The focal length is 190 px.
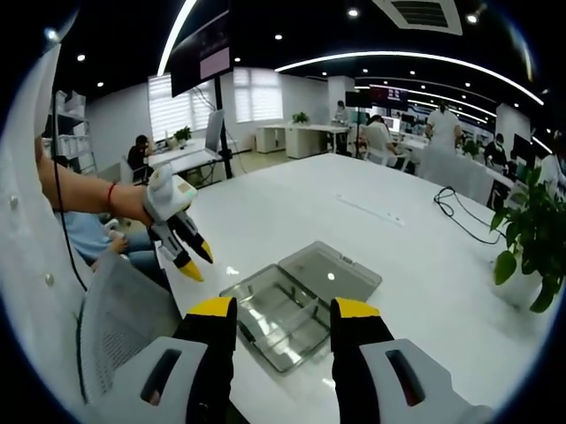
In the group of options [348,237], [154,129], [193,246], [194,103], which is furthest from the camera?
[194,103]

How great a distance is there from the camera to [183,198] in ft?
0.812

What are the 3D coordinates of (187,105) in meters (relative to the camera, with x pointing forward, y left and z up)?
(3.774, 2.504, 2.888)

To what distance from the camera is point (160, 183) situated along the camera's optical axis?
214mm

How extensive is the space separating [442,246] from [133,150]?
13.285 feet

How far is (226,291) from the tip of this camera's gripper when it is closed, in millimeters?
183

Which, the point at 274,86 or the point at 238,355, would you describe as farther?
the point at 274,86

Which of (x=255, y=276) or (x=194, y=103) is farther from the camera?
(x=194, y=103)

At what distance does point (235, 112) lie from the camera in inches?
177.48

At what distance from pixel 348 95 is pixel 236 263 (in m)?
4.022

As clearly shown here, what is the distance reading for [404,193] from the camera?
667 mm

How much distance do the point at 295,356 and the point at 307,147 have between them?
422.0 centimetres

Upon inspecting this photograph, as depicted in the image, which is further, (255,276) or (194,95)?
(194,95)

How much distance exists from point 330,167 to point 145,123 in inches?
191.36

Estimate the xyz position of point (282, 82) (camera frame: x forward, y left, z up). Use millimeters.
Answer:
(4818, 26, 4231)

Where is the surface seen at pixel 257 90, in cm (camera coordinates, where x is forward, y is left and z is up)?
(456.0, 74.9, 369.6)

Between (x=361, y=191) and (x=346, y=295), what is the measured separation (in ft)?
1.679

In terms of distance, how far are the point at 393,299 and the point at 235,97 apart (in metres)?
5.545

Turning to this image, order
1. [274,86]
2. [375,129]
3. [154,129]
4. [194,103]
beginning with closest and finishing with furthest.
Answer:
[375,129], [154,129], [194,103], [274,86]

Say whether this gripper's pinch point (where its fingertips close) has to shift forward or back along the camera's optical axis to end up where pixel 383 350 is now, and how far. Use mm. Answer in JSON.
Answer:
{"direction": "back", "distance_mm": 77}

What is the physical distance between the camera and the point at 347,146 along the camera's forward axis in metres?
4.109

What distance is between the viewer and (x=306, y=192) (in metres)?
0.695

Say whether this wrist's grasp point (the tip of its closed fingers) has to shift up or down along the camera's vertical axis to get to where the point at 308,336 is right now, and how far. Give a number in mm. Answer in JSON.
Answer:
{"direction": "down", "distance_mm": 121}

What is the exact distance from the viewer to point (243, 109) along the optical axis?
15.065 feet

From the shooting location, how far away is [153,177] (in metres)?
0.215

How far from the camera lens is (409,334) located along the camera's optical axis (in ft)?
0.682

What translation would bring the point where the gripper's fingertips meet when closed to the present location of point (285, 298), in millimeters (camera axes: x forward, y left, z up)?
(183, 1, -83)
